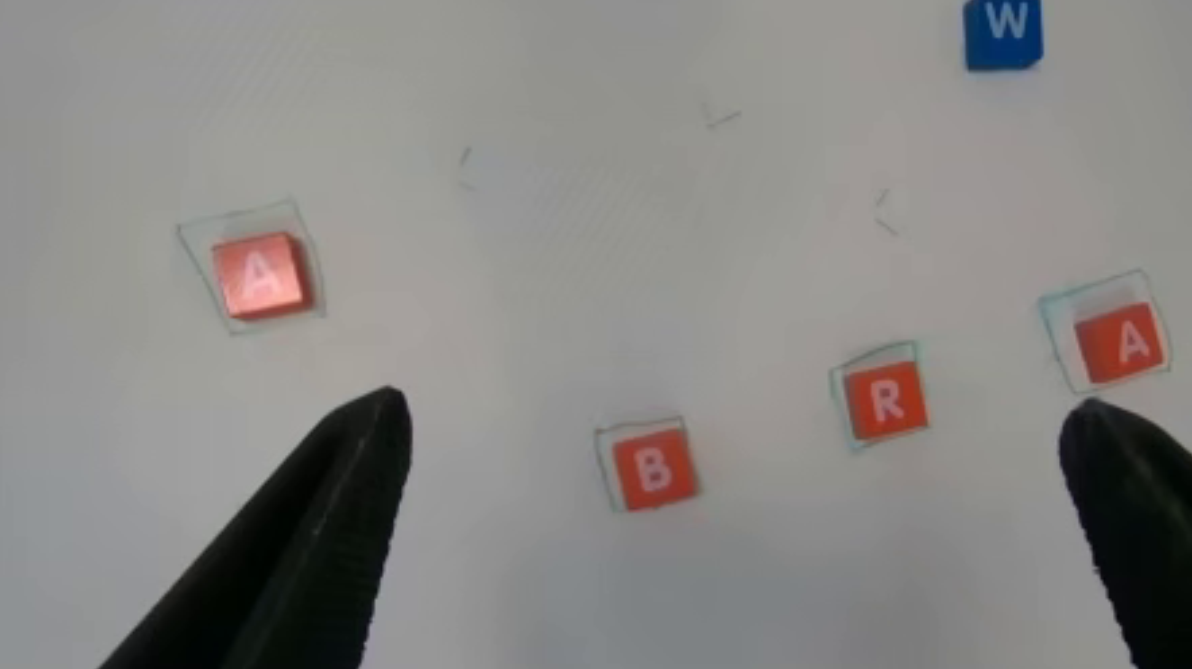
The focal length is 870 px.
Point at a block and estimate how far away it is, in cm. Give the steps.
Location: (1009, 31)
Edge pixels: (966, 32), (1042, 32)
Apparent span = 1042 - 966 = 76 px
True span: about 3.4 cm
Depth = focal length * true span / apparent span = 870 * 3.4 / 76 = 38.9 cm
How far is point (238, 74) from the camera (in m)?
0.35
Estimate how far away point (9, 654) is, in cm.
34.9
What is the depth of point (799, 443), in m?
0.39
